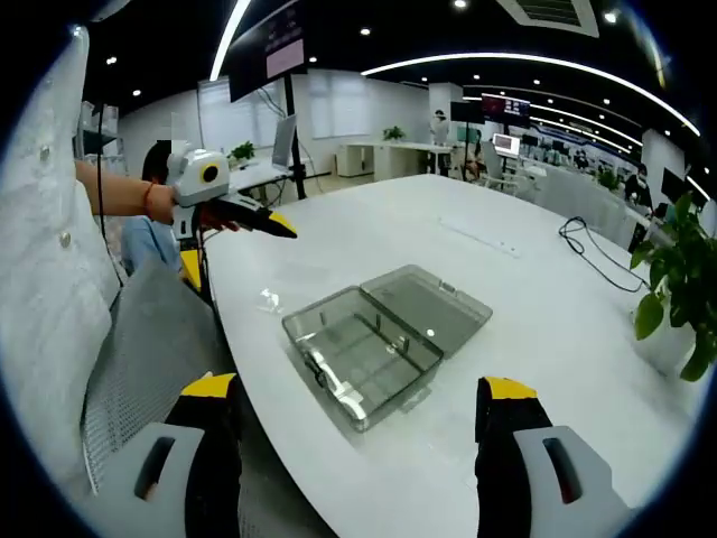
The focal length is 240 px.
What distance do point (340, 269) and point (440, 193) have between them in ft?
2.17

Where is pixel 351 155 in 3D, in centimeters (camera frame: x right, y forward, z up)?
(-16.8, 450.9, 248.0)

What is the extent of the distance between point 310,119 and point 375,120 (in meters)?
1.68

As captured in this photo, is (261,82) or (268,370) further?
(261,82)

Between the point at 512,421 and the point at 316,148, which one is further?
the point at 316,148

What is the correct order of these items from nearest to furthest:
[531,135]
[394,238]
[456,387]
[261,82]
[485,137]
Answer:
[456,387] → [394,238] → [261,82] → [485,137] → [531,135]

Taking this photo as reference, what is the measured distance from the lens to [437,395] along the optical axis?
22.8cm

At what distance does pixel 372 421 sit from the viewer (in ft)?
0.68

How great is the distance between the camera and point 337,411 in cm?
22.0

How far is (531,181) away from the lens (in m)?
1.79

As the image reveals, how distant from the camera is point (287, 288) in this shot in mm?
407

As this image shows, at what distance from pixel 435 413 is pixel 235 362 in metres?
0.26

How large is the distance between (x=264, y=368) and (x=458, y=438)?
0.790 feet

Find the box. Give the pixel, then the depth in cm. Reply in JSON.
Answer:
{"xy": [381, 336], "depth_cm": 30.6}

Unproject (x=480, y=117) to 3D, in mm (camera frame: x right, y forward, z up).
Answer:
(1814, 2642, 2359)

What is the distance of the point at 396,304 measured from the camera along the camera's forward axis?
320mm

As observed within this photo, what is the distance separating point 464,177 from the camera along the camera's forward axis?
11.143 ft

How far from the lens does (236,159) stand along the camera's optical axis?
267.3cm
